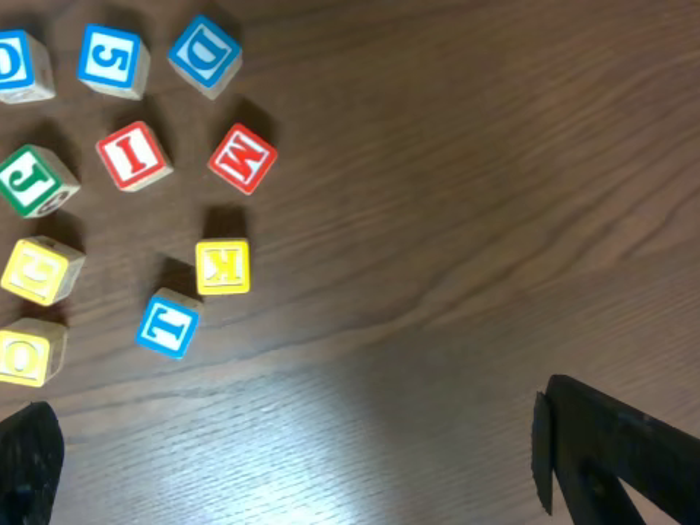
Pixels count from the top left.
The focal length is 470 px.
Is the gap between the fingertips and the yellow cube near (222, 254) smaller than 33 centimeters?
yes
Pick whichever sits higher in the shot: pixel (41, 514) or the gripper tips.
the gripper tips
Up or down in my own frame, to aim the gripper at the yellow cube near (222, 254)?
down
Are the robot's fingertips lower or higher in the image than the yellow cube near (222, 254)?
lower
